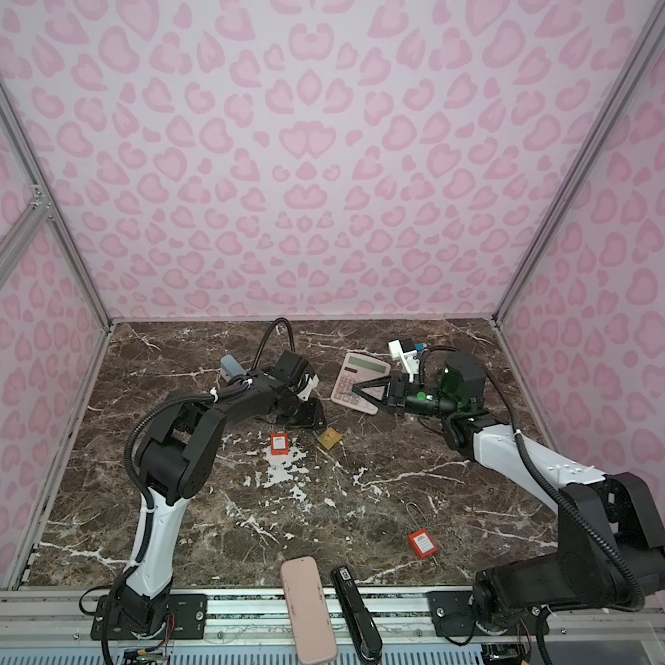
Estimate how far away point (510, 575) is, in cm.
61.9
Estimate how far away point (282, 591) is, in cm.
76.7
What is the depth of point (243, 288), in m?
1.185
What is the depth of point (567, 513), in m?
0.435
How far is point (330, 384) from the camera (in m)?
1.075
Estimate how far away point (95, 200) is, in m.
0.982
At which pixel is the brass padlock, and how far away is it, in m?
(329, 438), 0.968 m
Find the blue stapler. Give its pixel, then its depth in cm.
(231, 368), 104.4 cm
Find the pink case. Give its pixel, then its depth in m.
(314, 637), 0.707 m
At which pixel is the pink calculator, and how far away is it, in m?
(357, 368), 1.080 m
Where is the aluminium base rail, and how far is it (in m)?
(597, 625), 0.741 m
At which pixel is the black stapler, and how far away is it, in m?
(369, 644), 0.671 m
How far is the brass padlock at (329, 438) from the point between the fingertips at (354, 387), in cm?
21.3
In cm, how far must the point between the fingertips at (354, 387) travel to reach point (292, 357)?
13.6
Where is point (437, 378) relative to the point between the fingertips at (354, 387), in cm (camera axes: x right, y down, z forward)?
13.7, -2.1, -6.3
